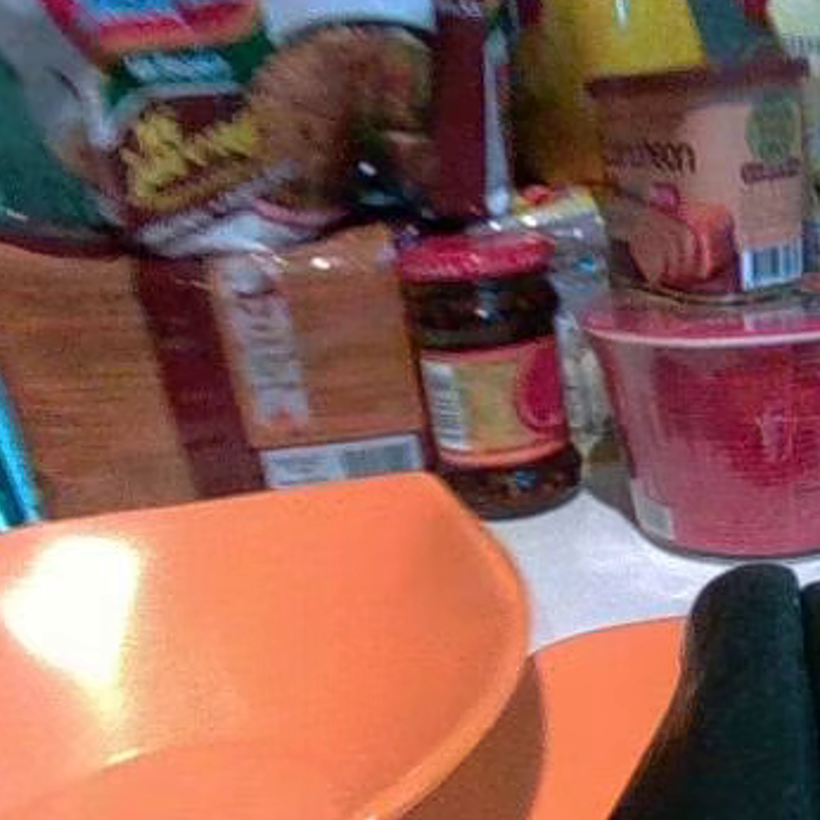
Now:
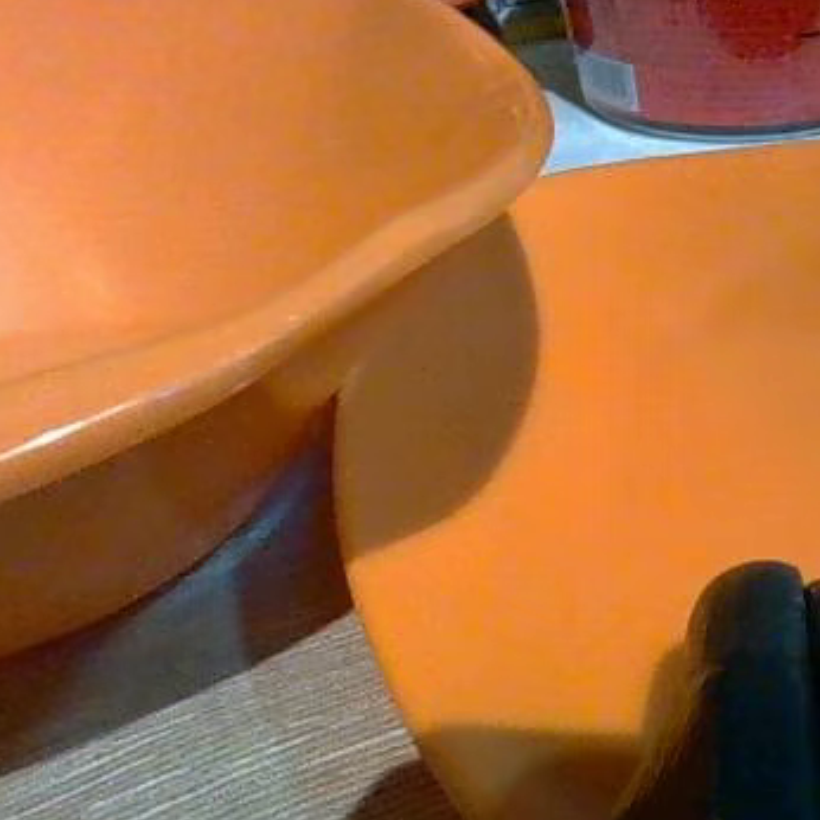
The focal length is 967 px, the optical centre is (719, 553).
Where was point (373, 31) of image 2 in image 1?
[437, 551]
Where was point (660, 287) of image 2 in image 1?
[639, 730]
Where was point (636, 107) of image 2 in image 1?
[673, 537]
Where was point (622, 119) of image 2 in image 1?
[664, 543]
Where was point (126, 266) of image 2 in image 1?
[252, 703]
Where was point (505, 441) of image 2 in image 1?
out of view
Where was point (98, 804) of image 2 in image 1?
out of view
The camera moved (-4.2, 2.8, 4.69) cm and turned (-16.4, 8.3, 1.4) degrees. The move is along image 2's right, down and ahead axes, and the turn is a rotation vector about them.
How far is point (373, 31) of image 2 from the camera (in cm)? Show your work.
Match in image 1: (437, 551)
Lens distortion: small
With the camera's turn undone = (437, 551) rotated by (16.4, -8.3, -1.4) degrees = (256, 267)
Parallax in y = 267 - 31 = 236 px
Pixels from centre = 267 - 553 = -286 px
Depth = (focal length × move down - pixels from centre × move ahead) / parallax = (967 × 2.8 - (-286) × 4.69) / 236 = (2707.6 - (-1341.34)) / 236 = 4048.94 / 236 = 17.2 cm
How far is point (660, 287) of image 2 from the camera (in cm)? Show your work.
Match in image 1: (639, 730)
Lens distortion: small
With the camera's turn undone = (639, 730) rotated by (16.4, -8.3, -1.4) degrees = (497, 455)
Parallax in y = 455 - 287 = 168 px
Pixels from centre = 455 - 553 = -98 px
Depth = (focal length × move down - pixels from centre × move ahead) / parallax = (967 × 2.8 - (-98) × 4.69) / 168 = (2707.6 - (-459.62)) / 168 = 3167.22 / 168 = 18.9 cm
